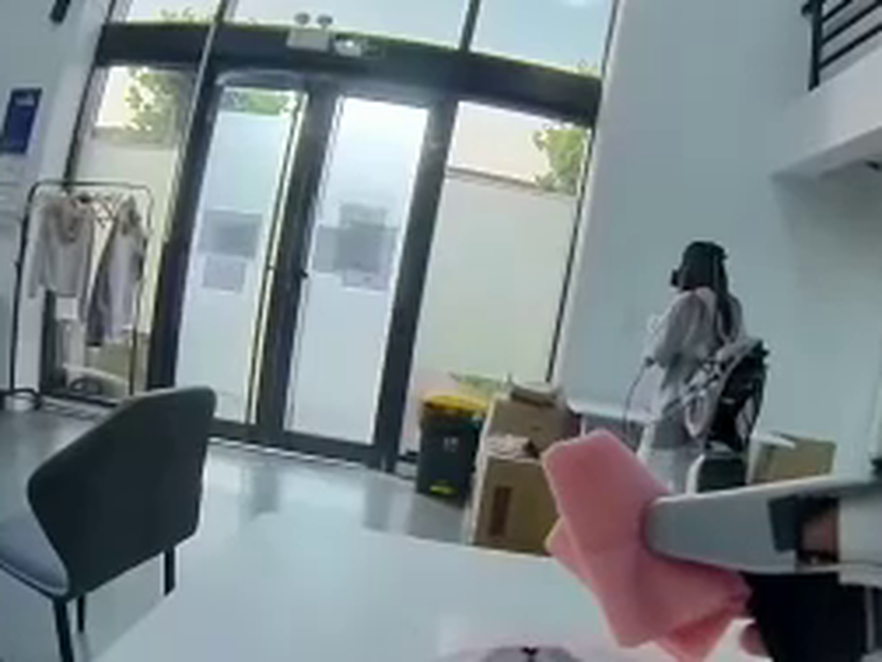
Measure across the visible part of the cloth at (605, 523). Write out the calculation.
Actual span ≈ 11.1 cm
Endpoints: (547, 454), (712, 649)
Span in the image = √((712 − 547)² + (649 − 454)²) = 255 px
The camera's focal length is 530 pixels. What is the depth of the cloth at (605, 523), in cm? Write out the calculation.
Distance from the camera = focal length × actual span ÷ span in the image = 530 × 11.1 ÷ 255 = 23.1 cm
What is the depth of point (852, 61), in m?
2.54
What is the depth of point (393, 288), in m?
3.09
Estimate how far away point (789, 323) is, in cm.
310.8
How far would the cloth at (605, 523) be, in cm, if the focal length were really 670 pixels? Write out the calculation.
Distance from the camera = focal length × actual span ÷ span in the image = 670 × 11.1 ÷ 255 = 29.2 cm
